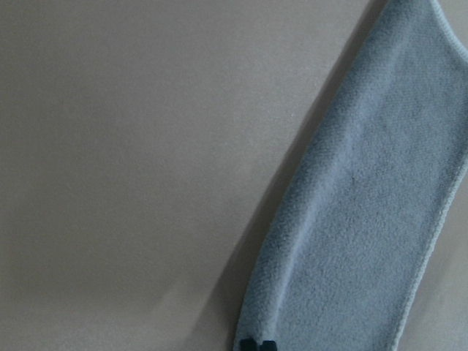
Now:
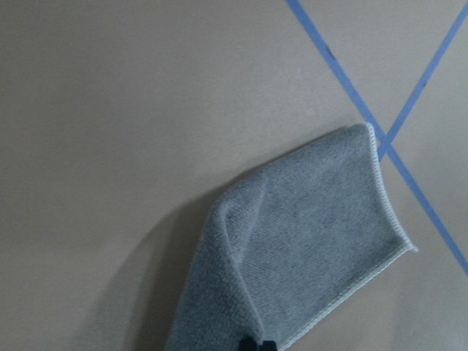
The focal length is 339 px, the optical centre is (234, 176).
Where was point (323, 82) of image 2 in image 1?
out of view
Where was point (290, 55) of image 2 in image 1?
out of view
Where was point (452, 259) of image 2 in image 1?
out of view
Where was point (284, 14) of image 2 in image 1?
out of view
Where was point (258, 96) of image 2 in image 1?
out of view
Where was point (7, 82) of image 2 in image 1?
out of view
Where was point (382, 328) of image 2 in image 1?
out of view
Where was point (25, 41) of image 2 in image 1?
out of view
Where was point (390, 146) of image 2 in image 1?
out of view
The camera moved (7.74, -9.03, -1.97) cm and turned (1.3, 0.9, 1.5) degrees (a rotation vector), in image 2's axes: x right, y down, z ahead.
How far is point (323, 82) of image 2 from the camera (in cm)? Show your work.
In image 1: out of view, so can't triangulate
Depth by eye ≈ 26.5 cm
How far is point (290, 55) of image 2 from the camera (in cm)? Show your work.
In image 1: out of view, so can't triangulate
Depth by eye ≈ 24.9 cm
